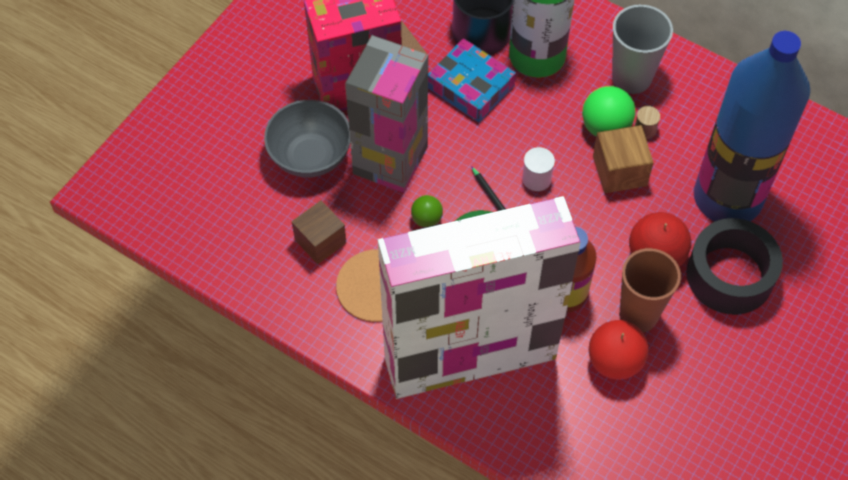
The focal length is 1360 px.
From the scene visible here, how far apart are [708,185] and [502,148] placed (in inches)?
10.45

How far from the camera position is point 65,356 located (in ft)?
7.693

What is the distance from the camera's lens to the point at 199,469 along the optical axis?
2246 millimetres

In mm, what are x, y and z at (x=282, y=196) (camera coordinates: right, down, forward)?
(-177, -54, 1701)

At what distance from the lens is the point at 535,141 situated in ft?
5.715

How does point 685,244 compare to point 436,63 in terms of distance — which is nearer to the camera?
point 685,244

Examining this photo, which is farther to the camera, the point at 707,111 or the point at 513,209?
the point at 707,111

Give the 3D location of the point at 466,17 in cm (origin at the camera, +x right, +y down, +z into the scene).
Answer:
(5.5, -28.6, 175.1)

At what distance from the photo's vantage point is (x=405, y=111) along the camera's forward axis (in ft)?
5.114

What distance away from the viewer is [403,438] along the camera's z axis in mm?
2272

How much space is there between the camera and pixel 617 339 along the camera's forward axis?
5.042 ft

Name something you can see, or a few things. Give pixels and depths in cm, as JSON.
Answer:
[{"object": "bowl", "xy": [307, 138], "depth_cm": 173.9}, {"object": "ball", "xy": [426, 211], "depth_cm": 164.8}]

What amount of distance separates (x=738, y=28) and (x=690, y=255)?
527mm

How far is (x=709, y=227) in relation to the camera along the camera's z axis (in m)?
1.625

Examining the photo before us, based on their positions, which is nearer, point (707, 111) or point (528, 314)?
point (528, 314)

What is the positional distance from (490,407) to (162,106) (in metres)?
0.589

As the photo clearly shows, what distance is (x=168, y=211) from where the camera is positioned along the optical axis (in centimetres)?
169.1

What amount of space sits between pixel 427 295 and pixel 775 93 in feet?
1.449
